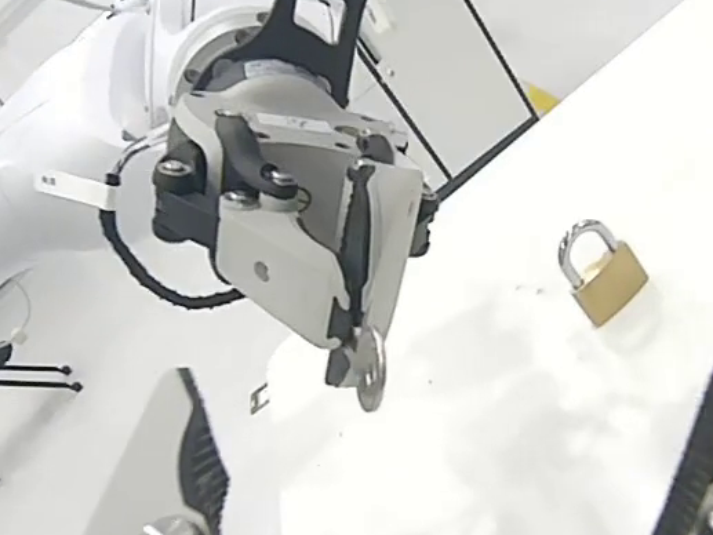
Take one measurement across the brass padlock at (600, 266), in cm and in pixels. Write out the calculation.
Physical span: about 3.9 cm
Edge pixels: (573, 286), (629, 247)
Span in the image = sqrt((629 - 573)^2 + (286 - 247)^2) = 68 px
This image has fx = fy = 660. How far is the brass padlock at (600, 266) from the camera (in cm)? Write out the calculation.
Depth = focal length * physical span / span in the image = 660 * 3.9 / 68 = 37.9 cm
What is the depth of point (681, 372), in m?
0.34
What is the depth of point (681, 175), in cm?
43.9
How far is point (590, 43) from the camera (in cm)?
242.6
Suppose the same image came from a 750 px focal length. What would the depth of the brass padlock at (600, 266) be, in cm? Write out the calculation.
Depth = focal length * physical span / span in the image = 750 * 3.9 / 68 = 43.0 cm
